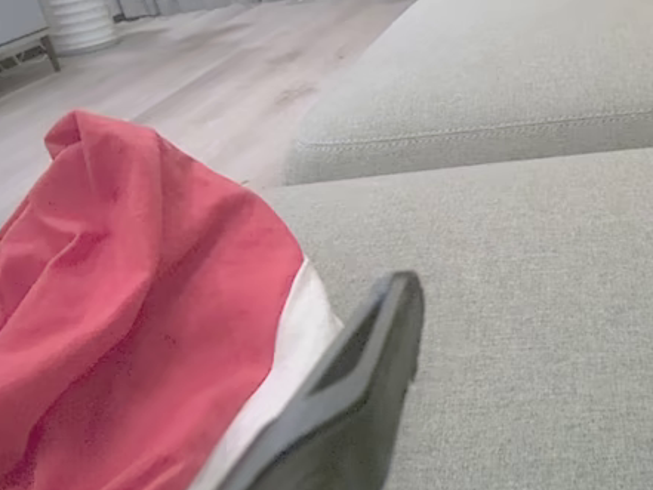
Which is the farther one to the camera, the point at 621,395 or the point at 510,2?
the point at 510,2

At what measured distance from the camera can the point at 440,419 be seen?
261 mm

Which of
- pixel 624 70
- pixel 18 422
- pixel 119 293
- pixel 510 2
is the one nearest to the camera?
pixel 18 422

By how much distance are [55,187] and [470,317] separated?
0.159 metres

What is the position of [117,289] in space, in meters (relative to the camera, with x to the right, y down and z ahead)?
(-0.064, 0.014, 0.266)

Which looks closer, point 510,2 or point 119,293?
point 119,293

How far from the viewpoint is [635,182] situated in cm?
39.0

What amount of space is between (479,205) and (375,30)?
2.633m

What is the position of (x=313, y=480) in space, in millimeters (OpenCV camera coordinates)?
(-1, 25, 80)

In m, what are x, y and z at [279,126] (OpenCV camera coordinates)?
(-0.113, -0.307, 2.008)

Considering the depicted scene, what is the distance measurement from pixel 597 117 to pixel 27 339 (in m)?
0.513

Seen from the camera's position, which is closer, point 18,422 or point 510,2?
point 18,422

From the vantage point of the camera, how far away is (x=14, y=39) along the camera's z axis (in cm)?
312.4

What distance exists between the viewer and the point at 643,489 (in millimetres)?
208

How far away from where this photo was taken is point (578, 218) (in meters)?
0.360

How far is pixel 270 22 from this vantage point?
351.9 cm

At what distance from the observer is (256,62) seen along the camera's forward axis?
2.776m

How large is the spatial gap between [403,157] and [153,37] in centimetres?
318.3

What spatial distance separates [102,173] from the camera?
29.1 centimetres

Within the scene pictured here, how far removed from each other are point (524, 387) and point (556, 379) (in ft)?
0.039

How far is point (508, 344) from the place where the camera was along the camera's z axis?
0.932 feet

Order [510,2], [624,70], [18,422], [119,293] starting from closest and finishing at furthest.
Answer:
1. [18,422]
2. [119,293]
3. [624,70]
4. [510,2]
